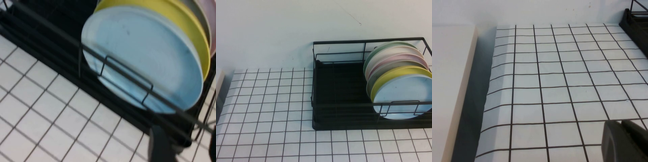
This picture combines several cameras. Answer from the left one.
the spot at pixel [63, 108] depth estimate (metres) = 0.388
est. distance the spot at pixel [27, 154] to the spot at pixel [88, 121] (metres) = 0.118
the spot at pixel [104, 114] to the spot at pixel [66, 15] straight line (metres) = 0.234
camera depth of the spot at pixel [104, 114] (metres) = 0.396
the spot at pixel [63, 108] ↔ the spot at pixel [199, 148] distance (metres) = 0.276
